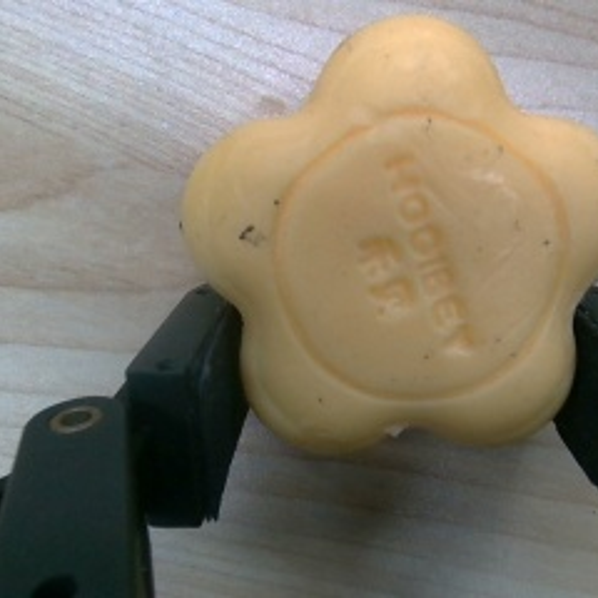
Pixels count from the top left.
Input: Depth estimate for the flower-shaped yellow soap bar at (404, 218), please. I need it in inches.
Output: 2.5 inches or so.
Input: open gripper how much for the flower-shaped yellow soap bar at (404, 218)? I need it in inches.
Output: Close to 2.2 inches.
